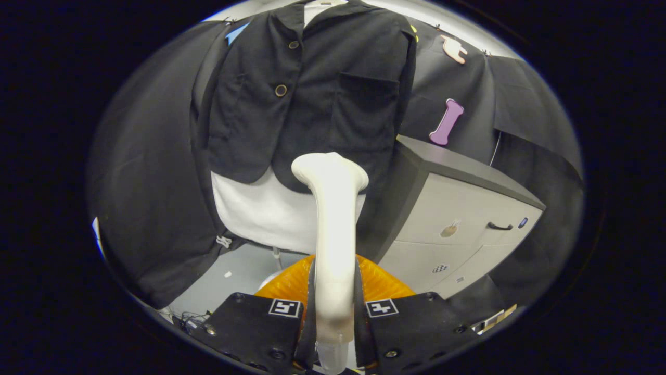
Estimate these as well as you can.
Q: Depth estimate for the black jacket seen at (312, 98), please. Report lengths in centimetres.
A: 22.9
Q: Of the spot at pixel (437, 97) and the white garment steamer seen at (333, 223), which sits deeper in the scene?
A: spot at pixel (437, 97)
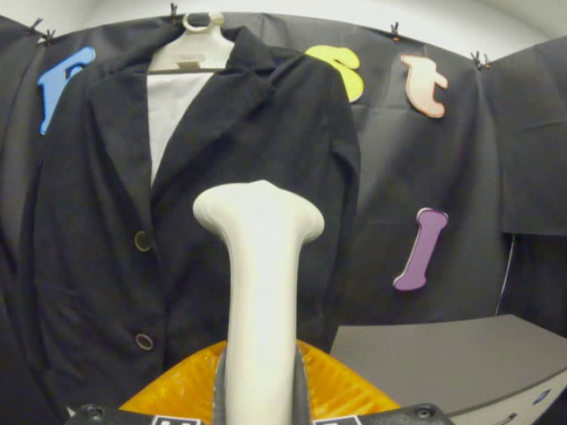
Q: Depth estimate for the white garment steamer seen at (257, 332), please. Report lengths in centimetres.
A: 10.7
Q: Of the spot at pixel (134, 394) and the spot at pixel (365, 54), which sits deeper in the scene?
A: spot at pixel (365, 54)
